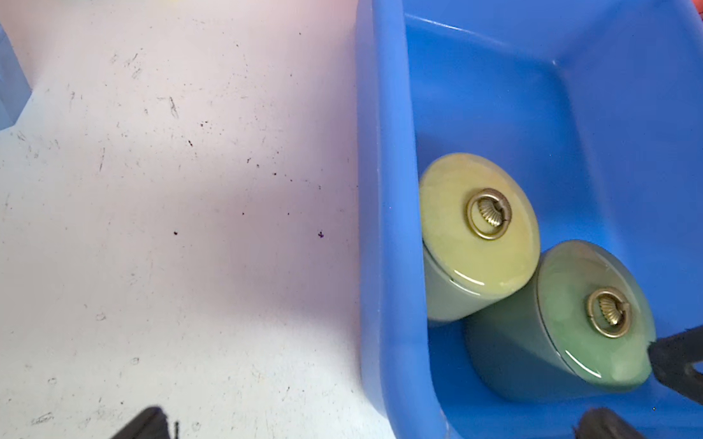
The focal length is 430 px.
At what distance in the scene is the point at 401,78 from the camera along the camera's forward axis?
0.21 metres

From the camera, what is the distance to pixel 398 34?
21.9cm

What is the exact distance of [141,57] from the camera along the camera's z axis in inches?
12.16

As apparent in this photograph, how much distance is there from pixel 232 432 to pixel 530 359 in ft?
0.55

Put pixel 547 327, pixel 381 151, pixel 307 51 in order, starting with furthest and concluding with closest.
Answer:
pixel 307 51 > pixel 547 327 > pixel 381 151

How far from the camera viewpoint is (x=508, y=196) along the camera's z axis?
0.24 m

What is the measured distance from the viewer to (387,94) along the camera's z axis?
0.662 ft

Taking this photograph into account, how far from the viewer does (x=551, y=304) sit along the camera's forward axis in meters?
0.23

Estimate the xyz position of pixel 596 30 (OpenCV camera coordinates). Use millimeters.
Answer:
(253, -183, 417)

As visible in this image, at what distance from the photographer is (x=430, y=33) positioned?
0.41 metres

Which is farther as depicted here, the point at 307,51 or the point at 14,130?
the point at 307,51

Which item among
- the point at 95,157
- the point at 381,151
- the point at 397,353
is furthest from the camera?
the point at 95,157

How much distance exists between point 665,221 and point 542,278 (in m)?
0.19

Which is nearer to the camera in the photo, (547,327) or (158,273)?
(547,327)

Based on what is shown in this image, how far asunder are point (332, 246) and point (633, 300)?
0.18 m

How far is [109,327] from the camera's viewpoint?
24.1cm

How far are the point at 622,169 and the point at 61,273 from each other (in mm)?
440

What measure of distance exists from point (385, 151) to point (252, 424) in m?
0.16

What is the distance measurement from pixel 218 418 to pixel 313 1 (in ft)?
1.07

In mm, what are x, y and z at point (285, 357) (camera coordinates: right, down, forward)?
(-38, 76, 262)

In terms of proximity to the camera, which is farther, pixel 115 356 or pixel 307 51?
pixel 307 51

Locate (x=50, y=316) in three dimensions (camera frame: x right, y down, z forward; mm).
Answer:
(-156, 47, 235)

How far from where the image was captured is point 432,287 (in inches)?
9.15
